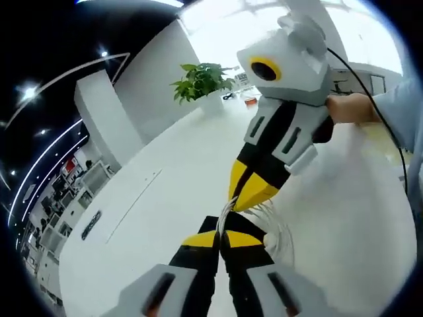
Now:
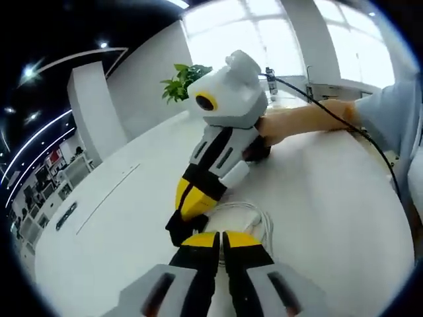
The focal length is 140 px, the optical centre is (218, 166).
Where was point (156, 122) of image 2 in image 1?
[170, 123]
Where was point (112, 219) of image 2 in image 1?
[141, 227]
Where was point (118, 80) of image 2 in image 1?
[125, 87]
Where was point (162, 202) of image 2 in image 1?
[191, 207]
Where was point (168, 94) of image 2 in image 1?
[180, 94]
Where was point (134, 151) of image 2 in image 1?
[154, 156]
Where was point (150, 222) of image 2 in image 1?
[181, 228]
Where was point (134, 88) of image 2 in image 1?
[144, 92]
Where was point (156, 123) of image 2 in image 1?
[170, 123]
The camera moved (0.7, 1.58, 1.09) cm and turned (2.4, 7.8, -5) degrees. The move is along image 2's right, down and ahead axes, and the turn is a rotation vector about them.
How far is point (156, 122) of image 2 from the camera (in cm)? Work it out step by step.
Match in image 1: (170, 123)
Lens distortion: too large to triangulate
Depth by eye ≈ 264.0 cm
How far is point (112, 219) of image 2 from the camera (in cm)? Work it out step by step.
Match in image 1: (141, 227)
Lens distortion: too large to triangulate
Depth by eye ≈ 19.4 cm
